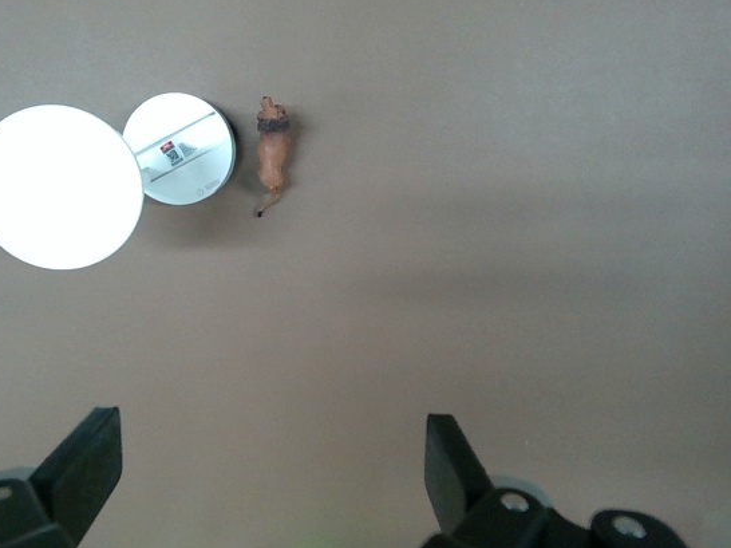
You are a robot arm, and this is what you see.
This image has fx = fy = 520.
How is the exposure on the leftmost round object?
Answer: It is overexposed, showing as pure white with no visible detail.
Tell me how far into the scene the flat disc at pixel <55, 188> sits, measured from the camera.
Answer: Approximately 372 millimeters
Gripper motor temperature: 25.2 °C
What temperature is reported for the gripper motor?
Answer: 25.2 °C
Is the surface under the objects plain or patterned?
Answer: Plain
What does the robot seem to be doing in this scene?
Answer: Its open gripper is over a surface with a few objects, perhaps getting ready to pick one up.
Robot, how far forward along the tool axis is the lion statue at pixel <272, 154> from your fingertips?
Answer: Approximately 380 millimeters
